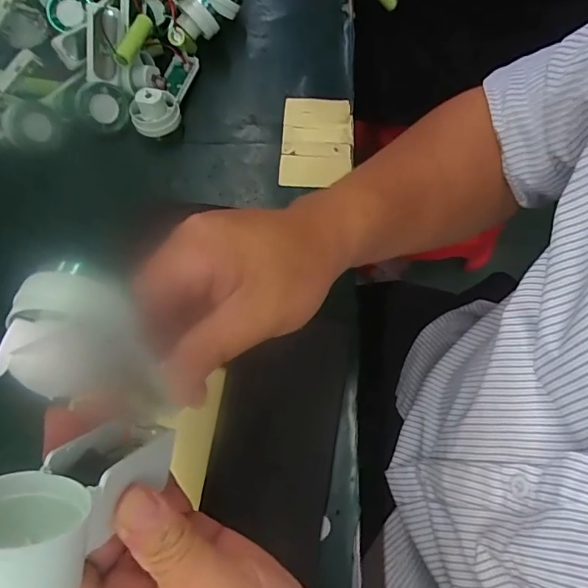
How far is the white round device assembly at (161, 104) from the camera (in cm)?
40.4
